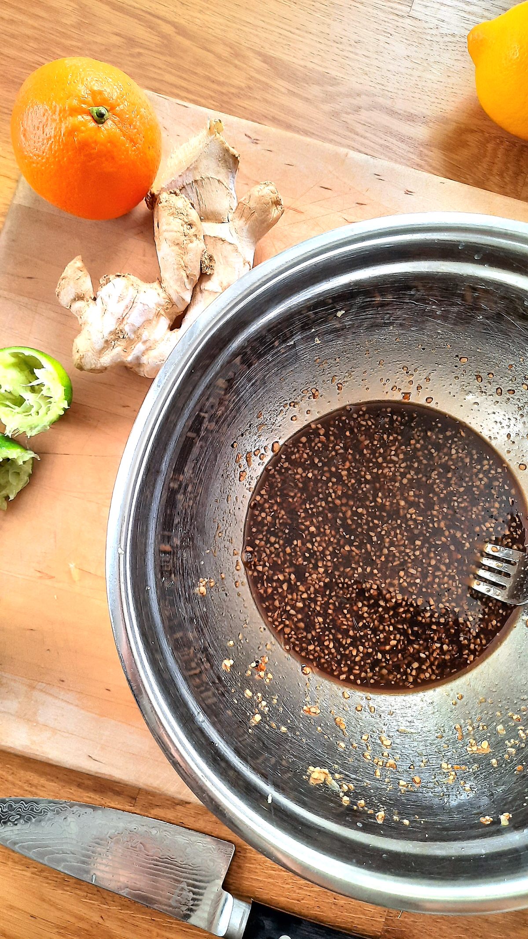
### Distance of the ginger root at (182,257) relative to the whole orange at (86,137) (cm)? Roughly is fine. Spell it out.
seven centimetres

### What distance separates the point at (488,701) from the point at (520,201) (cm)? Roughly is fine. Spell it out.
twenty-seven centimetres

### what is distance of the ginger root at (182,257) to the camera
(in cm) Roughly is fine. Spell it out.
thirty-seven centimetres

### Does the point at (488,701) lie farther from the camera than the whole orange at (86,137)? True or false?
true

